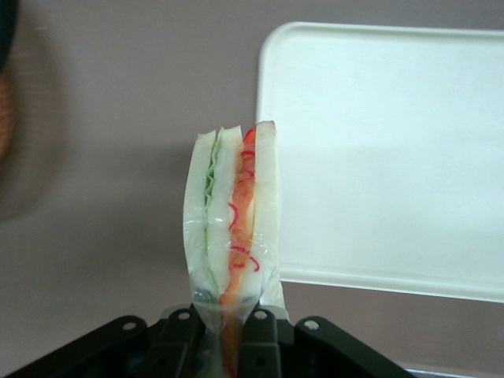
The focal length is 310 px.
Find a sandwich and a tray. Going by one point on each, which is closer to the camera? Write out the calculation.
Sandwich: pixel (231, 236), depth: about 13.4 cm
Tray: pixel (394, 150), depth: about 31.1 cm
Depths: 13.4 < 31.1
Closer to the camera: sandwich
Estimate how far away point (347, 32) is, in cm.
28.5
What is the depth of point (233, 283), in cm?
12.5
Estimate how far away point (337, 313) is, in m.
0.370
